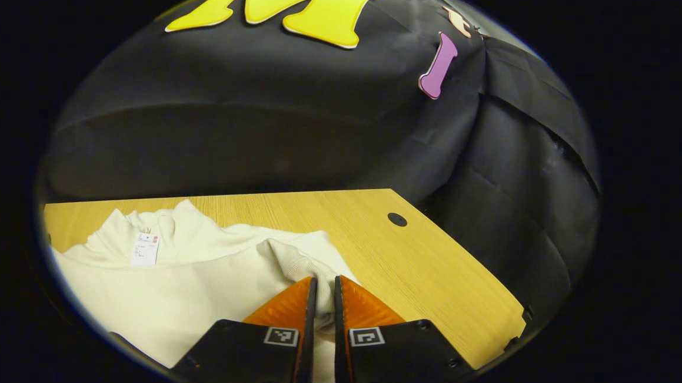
The range from the camera to the spot at (202, 251) is 6 inches.
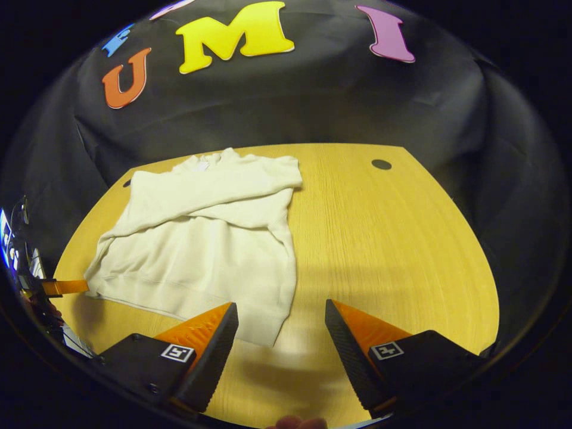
The range from the camera to the spot at (279, 80) is 16 inches.
